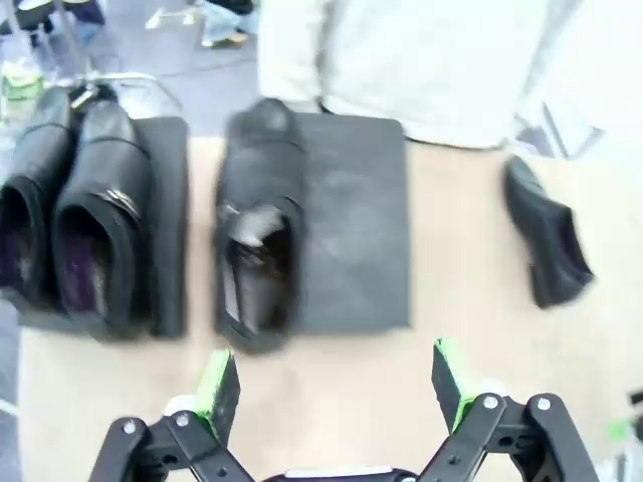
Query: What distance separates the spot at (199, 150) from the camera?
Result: Approx. 47.9 cm
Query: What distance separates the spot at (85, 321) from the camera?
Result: Approx. 24.4 cm
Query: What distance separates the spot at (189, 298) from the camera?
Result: Approx. 40.8 cm
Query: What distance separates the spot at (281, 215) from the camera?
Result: Approx. 29.3 cm
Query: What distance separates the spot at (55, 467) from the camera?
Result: Approx. 30.0 cm
